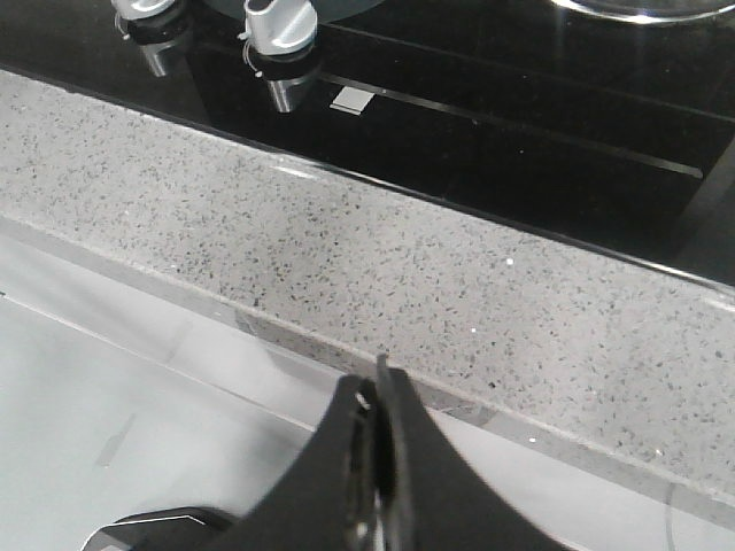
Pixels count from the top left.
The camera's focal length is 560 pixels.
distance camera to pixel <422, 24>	13 inches
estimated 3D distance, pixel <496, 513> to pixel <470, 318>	7 inches
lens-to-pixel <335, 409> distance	4 inches
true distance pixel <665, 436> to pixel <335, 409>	7 inches
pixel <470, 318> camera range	10 inches
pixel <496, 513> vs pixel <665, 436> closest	pixel <496, 513>
